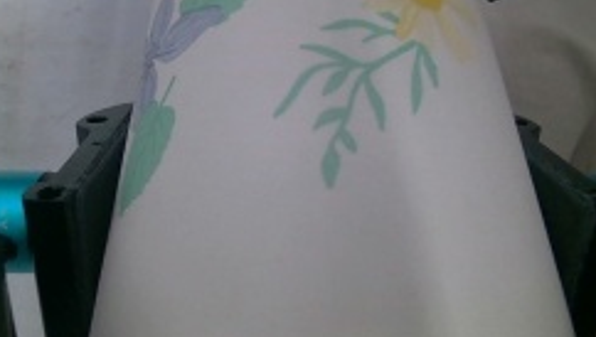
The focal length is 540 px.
Q: What's the distance to the point at (230, 158) from the camera position, in millimetres? Just the number.
A: 71
Q: Is the point at (8, 141) or is the point at (326, 158) the farther one from the camera?
A: point at (8, 141)
Q: Range to the point at (65, 313), in millimetres? Just the number.
A: 82
